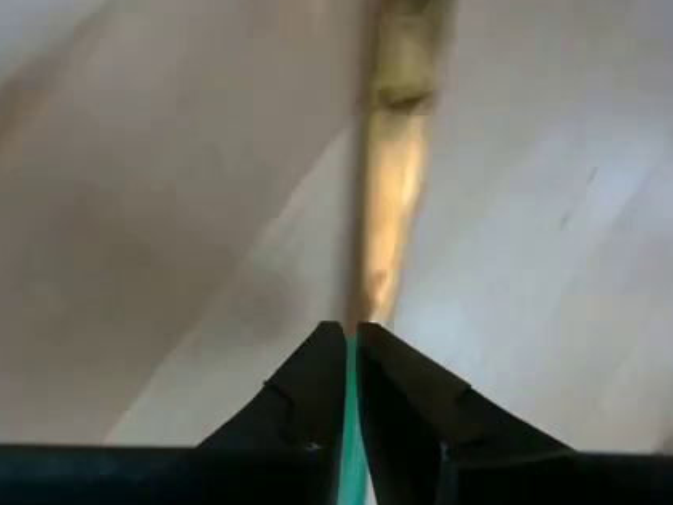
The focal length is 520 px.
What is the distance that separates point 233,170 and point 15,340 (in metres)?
0.050

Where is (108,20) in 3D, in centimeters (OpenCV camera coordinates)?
(-3.8, -3.9, 8.3)

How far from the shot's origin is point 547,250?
15.6 cm

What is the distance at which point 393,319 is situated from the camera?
12.9 cm

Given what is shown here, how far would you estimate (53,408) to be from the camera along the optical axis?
0.089 meters

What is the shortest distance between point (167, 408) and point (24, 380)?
27 millimetres

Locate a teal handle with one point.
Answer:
(350,441)

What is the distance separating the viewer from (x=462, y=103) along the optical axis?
128mm

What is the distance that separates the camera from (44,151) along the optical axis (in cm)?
8.1

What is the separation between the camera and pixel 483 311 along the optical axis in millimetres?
147

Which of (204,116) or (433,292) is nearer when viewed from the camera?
(204,116)

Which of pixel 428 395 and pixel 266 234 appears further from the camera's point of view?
pixel 266 234

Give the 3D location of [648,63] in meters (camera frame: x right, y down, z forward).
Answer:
(0.092, -0.057, 0.164)

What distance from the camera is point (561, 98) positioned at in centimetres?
14.7

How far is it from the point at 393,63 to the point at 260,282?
5.5 cm

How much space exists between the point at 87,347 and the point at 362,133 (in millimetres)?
71

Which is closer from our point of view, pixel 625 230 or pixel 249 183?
pixel 249 183

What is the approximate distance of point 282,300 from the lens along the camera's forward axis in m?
0.111
